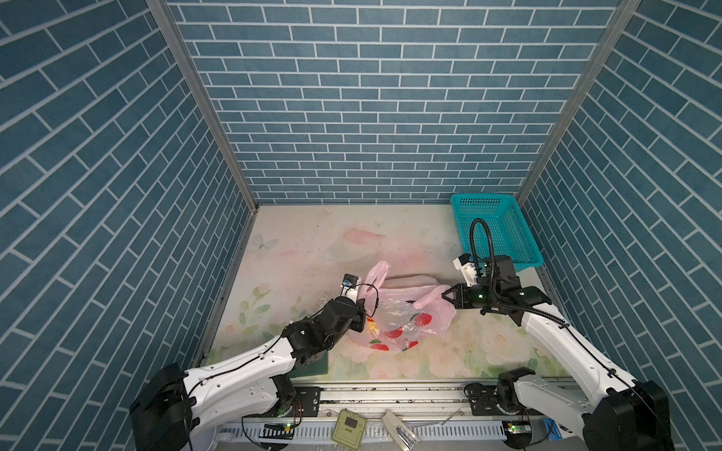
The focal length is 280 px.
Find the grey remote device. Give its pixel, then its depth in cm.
(390, 418), 70.7 cm
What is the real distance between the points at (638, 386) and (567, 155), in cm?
78.2
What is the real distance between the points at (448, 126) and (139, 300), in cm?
103.8
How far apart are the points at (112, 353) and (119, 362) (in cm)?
2.8
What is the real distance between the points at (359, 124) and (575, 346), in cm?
86.6
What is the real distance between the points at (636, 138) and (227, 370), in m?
1.064
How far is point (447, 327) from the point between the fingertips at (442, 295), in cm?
9.0
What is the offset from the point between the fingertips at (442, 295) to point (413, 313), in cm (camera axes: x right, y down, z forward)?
-8.9, 4.1, -4.0
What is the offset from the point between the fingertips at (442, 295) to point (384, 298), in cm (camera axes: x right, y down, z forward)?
-17.1, 0.7, -0.7
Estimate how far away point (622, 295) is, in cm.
74.4
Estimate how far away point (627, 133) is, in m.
0.731
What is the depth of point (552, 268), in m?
1.043
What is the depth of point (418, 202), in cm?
127.0
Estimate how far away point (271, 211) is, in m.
1.237
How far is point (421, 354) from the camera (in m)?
0.838
